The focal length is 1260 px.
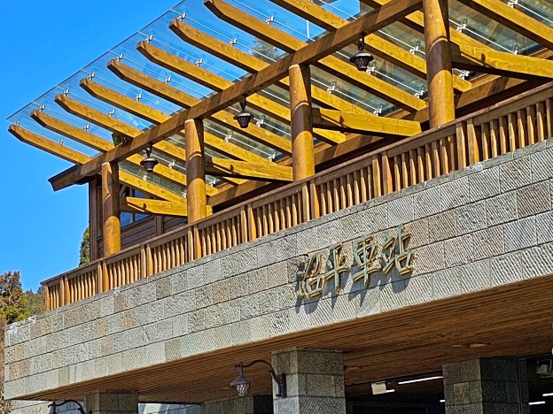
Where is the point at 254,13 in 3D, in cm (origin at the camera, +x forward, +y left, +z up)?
(1698, 30, 260)

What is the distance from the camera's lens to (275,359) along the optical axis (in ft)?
53.6

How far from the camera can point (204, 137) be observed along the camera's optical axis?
1962 cm

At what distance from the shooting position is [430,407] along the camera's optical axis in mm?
22028

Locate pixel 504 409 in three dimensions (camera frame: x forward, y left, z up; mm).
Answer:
(17069, -3026, -2700)

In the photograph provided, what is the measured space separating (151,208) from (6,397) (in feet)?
14.6

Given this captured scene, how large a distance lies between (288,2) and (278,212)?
269cm

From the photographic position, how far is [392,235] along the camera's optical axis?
13751mm

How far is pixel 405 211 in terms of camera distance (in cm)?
1365

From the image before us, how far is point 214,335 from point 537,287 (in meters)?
5.11

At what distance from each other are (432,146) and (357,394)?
26.9ft

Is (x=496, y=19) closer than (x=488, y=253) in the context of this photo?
No

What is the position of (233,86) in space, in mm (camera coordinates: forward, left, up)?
(17815, 609, 1709)

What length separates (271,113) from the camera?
758 inches

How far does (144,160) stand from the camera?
68.1ft

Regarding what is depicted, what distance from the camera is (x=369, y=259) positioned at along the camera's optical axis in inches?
550

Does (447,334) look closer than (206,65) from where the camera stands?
Yes

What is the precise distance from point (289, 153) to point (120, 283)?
4.00 meters

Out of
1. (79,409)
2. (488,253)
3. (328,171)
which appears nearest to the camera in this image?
(488,253)

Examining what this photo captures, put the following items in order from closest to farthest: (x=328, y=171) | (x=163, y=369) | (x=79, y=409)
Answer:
(x=328, y=171), (x=163, y=369), (x=79, y=409)

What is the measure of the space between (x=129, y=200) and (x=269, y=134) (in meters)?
2.66

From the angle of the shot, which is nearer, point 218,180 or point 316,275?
point 316,275

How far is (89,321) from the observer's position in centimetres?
1918
